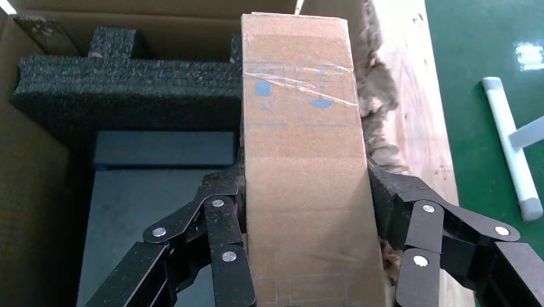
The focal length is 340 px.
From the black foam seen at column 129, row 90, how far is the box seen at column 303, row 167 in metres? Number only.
0.238
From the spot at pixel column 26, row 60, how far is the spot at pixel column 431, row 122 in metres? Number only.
0.928
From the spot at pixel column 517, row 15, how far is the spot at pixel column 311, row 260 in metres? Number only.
1.550
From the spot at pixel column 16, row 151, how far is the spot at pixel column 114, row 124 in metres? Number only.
0.088
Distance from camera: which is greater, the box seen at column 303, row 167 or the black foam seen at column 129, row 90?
black foam
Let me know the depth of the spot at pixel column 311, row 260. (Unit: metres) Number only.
0.129
